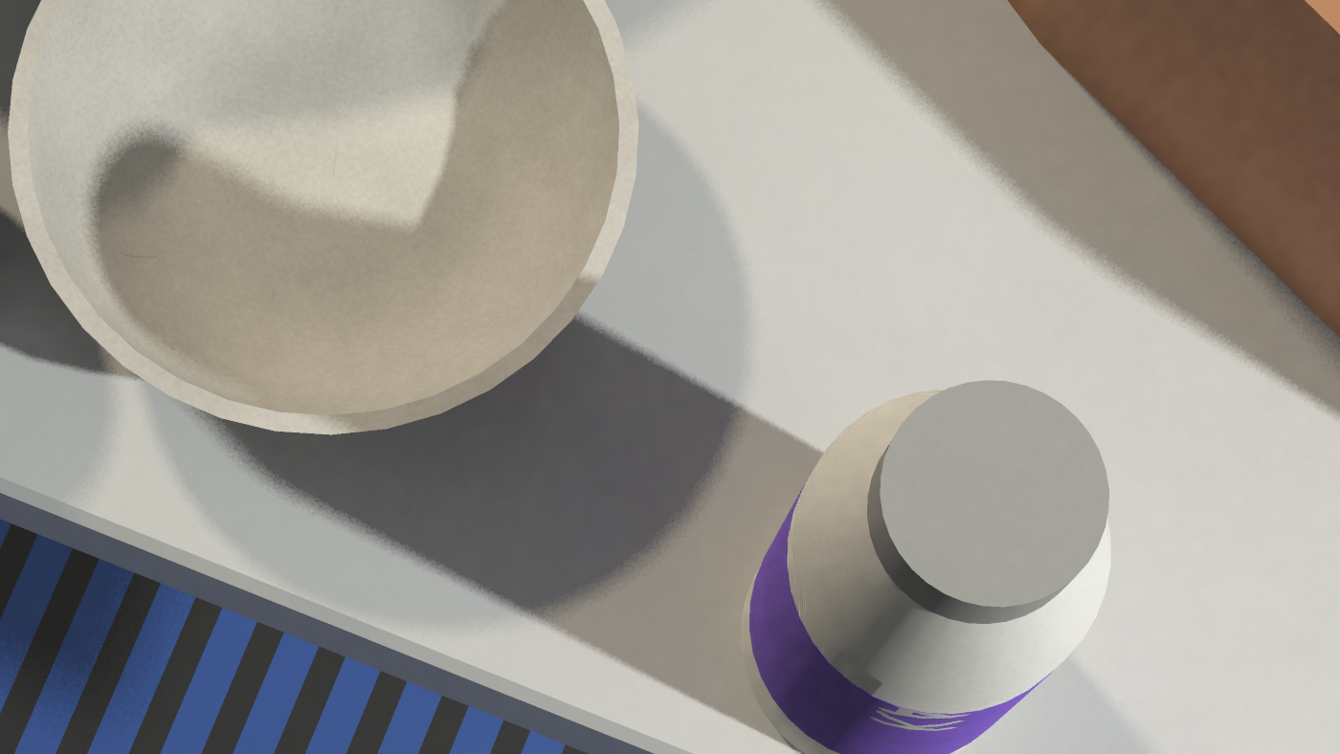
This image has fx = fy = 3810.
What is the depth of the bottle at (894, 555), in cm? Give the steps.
Actual size: about 4.3 cm
Opposite edges: (797, 497), (1066, 658)
Size in pixels = sqrt((1066 - 797)^2 + (658 - 497)^2) = 313 px
Distance = focal length * actual size / size in pixels = 3810 * 4.3 / 313 = 52.3 cm
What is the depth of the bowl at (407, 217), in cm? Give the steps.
Actual size: about 9.2 cm
Opposite edges: (21, 217), (625, 217)
Size in pixels = 625 - 21 = 604 px
Distance = focal length * actual size / size in pixels = 3810 * 9.2 / 604 = 58.0 cm
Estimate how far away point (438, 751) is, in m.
1.542
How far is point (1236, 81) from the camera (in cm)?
57.9
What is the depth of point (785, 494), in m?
0.608
